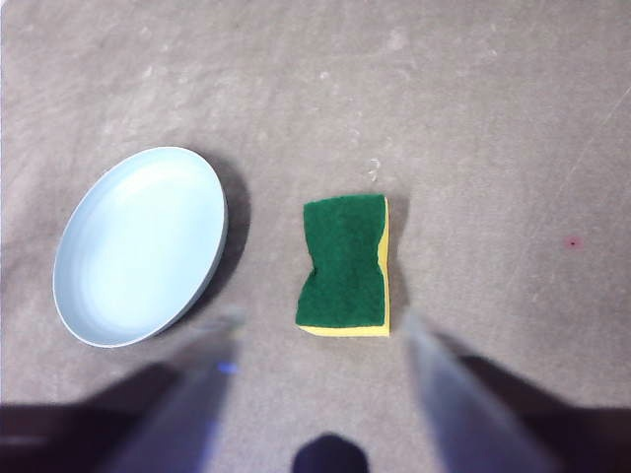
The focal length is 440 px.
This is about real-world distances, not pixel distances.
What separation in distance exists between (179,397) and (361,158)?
31.9 cm

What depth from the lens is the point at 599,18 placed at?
0.35 metres

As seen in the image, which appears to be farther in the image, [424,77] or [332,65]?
[332,65]

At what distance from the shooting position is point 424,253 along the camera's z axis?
1.090ft

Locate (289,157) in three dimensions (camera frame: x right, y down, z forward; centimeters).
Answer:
(-3.2, -7.4, 41.8)

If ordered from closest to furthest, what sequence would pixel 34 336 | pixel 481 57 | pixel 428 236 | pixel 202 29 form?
pixel 428 236 → pixel 481 57 → pixel 34 336 → pixel 202 29

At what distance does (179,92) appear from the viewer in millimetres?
516

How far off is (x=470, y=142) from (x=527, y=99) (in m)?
0.05

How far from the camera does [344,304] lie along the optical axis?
308 mm

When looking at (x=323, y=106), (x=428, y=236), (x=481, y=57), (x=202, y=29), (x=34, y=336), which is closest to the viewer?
(x=428, y=236)

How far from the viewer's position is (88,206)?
0.46 metres

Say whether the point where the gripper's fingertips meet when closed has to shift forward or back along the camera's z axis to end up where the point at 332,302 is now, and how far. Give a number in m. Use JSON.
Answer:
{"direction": "forward", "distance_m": 0.188}

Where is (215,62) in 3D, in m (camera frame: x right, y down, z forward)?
(-0.123, -0.197, 0.510)

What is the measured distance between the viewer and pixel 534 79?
0.35m

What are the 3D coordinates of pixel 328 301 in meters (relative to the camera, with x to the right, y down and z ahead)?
(0.004, 0.047, 0.313)

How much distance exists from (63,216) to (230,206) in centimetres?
22.9

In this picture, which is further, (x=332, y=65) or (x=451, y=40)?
(x=332, y=65)

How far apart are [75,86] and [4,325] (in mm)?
326

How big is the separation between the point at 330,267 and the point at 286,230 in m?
0.08

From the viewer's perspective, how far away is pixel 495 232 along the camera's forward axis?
1.043 feet

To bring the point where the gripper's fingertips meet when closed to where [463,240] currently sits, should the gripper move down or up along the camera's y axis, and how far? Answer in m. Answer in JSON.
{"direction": "up", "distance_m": 0.025}

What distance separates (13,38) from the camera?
0.74 meters

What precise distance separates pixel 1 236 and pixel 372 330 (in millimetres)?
497

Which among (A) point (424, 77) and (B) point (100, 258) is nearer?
(A) point (424, 77)

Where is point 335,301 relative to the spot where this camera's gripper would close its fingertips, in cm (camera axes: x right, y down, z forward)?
(0.8, 1.7, 18.8)

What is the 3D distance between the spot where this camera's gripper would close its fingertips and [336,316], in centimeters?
18.7

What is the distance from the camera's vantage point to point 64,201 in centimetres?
52.3
